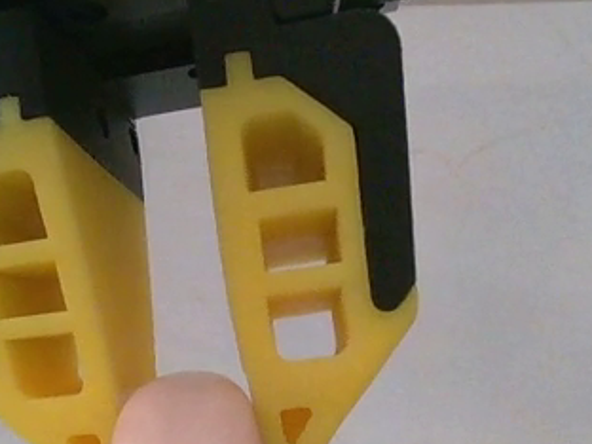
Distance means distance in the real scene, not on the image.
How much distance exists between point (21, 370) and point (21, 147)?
0.106 feet

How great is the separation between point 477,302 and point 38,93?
0.340 m

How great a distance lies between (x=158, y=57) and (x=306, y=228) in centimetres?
5.2

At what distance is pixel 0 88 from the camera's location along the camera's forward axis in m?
0.097

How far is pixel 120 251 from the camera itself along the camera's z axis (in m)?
0.121

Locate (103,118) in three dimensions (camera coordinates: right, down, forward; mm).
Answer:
(-33, -18, 128)

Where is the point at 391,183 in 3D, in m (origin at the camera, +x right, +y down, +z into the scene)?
(0.012, -0.005, 0.099)

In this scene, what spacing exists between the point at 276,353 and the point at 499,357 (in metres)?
0.300

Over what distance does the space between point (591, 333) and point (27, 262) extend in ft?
1.147

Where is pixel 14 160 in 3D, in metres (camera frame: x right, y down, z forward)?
(-0.038, -0.008, 0.097)

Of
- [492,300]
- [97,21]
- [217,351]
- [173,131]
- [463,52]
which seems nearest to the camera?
[97,21]

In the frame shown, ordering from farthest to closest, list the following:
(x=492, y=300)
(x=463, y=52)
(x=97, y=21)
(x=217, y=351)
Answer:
(x=463, y=52), (x=492, y=300), (x=217, y=351), (x=97, y=21)

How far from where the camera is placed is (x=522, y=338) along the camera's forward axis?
389mm

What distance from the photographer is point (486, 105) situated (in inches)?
21.17

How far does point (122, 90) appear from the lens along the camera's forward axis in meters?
0.139

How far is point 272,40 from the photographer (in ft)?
0.316

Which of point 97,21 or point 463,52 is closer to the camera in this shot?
point 97,21

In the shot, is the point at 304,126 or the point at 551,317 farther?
the point at 551,317

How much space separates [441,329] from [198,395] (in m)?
0.318

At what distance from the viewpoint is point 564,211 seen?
0.460 m

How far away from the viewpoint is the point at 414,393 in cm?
36.2

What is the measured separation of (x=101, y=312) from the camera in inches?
4.04
